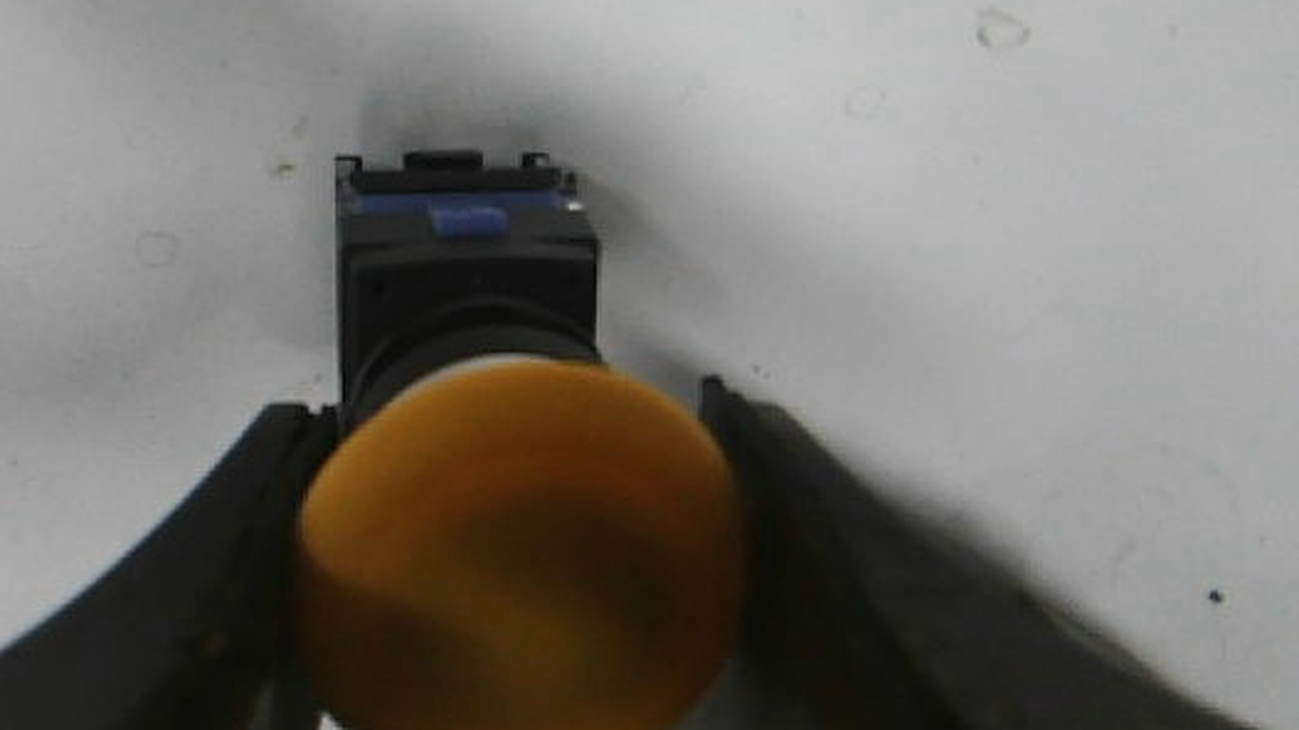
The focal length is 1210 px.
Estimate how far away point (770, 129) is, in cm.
17.8
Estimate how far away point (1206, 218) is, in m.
0.200
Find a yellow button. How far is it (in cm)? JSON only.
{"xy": [523, 536], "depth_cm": 9.4}
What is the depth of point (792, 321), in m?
0.189
